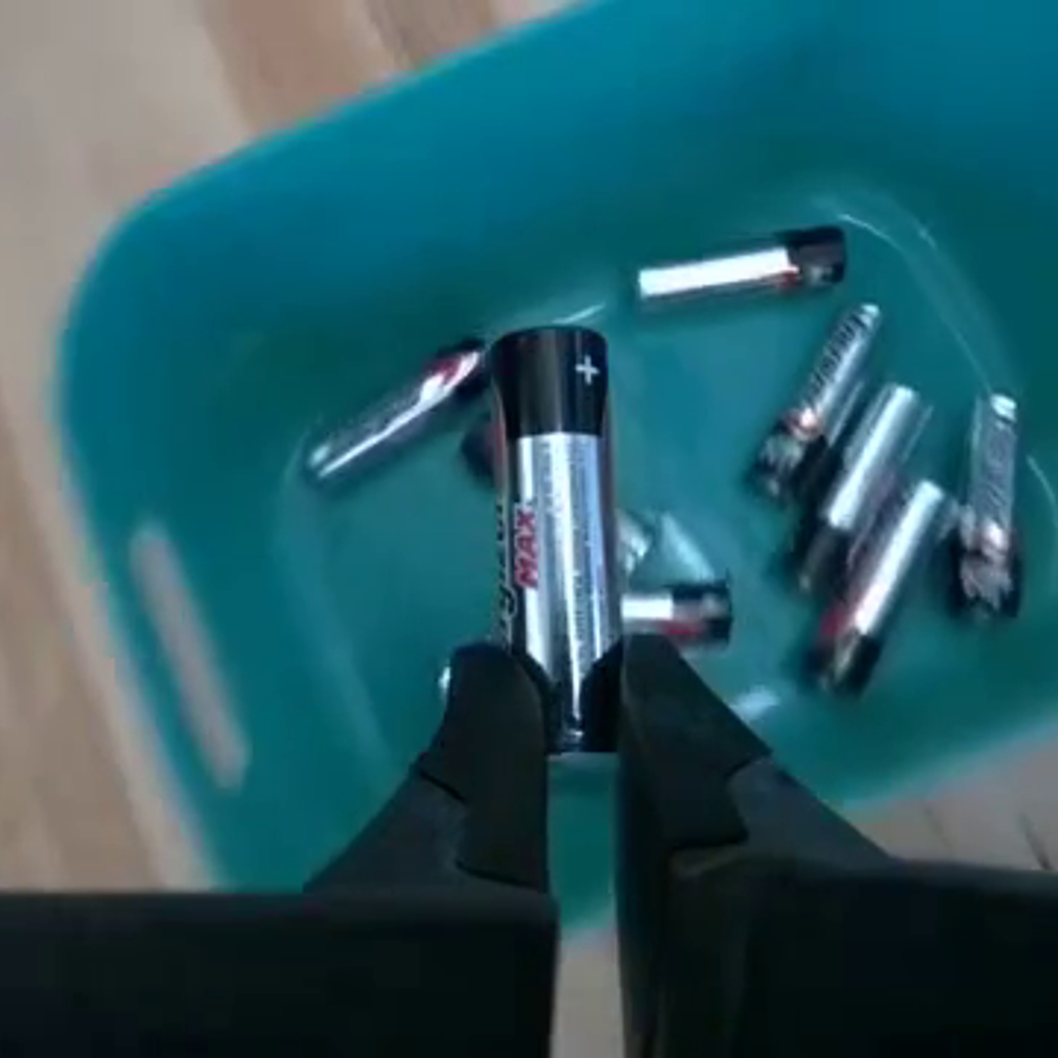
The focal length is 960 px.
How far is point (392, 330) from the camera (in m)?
0.225
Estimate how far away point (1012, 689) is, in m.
0.198
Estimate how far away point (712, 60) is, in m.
0.187
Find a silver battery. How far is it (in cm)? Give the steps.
Location: (803, 439)
Edges: (768, 495), (880, 308)
Span in the image = sqrt((880 - 768)^2 + (495 - 308)^2) = 218 px
Actual span ≈ 5.4 cm
Distance from the camera = focal length * actual span / span in the image = 960 * 5.4 / 218 = 23.8 cm
